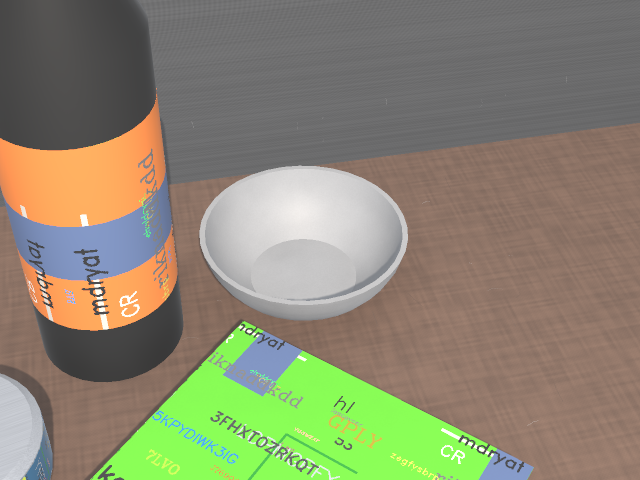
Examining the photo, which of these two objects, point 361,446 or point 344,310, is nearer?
point 361,446

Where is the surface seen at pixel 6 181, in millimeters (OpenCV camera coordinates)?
(-138, -26, 419)

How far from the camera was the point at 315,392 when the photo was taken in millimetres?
456

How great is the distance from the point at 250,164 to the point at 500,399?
0.461 meters

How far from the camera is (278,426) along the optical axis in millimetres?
441

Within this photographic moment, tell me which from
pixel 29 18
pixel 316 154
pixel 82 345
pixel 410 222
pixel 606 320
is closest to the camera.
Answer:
pixel 29 18

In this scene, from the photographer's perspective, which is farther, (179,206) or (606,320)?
(179,206)

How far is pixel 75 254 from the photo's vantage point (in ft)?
1.422

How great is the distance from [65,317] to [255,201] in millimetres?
146

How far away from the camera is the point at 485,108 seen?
91.7 centimetres

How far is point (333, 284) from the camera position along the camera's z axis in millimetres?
545

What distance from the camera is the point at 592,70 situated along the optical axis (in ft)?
3.005

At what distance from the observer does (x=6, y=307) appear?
0.533 meters

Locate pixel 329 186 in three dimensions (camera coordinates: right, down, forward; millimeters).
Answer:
(6, -32, 570)

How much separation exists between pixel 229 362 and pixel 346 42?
17.14 inches

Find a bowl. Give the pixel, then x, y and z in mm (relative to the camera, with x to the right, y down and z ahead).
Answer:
(303, 241), at (-10, 1, 571)

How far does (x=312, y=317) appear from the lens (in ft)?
1.636

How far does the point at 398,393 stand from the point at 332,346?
0.152 feet
